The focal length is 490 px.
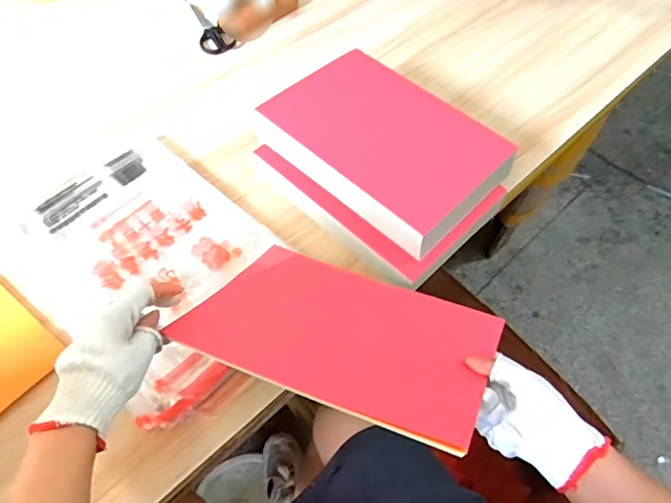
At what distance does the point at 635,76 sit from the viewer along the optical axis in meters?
0.933

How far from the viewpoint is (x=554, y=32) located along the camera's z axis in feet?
3.188

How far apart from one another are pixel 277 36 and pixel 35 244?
56.4cm

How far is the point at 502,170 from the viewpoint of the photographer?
641 mm

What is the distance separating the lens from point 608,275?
5.415ft

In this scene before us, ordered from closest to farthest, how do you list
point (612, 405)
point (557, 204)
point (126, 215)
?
point (126, 215) → point (612, 405) → point (557, 204)

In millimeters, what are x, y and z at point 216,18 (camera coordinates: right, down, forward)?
(-221, -433, 904)

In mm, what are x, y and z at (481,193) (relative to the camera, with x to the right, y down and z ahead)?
(189, -76, 631)

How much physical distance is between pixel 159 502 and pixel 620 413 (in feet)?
4.348

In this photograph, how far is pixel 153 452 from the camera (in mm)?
502

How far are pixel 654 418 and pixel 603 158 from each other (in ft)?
3.431

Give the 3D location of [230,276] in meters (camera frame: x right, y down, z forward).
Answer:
(-0.131, 0.031, 0.609)

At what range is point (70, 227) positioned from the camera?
2.094 feet

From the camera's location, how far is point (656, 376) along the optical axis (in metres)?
1.443

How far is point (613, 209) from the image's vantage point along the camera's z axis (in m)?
1.758

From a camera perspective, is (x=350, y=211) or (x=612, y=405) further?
(x=612, y=405)

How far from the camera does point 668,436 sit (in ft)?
4.357

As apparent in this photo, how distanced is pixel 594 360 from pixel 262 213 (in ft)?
3.936

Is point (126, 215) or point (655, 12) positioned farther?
point (655, 12)

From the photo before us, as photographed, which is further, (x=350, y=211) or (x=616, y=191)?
(x=616, y=191)

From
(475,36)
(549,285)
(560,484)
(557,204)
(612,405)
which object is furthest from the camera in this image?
(557,204)

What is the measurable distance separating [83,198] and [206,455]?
0.382 meters

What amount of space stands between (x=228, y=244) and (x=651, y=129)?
81.21 inches
